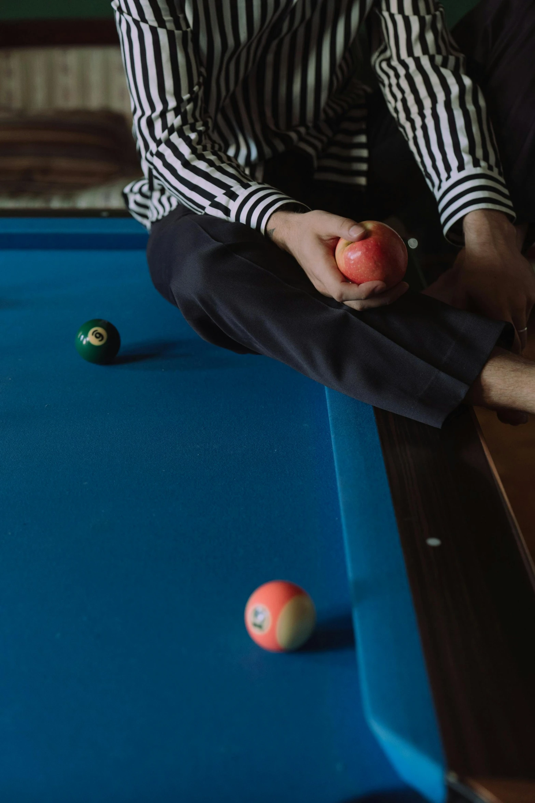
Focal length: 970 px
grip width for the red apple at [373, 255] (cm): 7.5
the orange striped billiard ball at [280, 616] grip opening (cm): 5.8
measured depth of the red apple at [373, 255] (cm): 101.8
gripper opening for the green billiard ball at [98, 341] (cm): 5.6
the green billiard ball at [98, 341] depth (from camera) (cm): 117.2
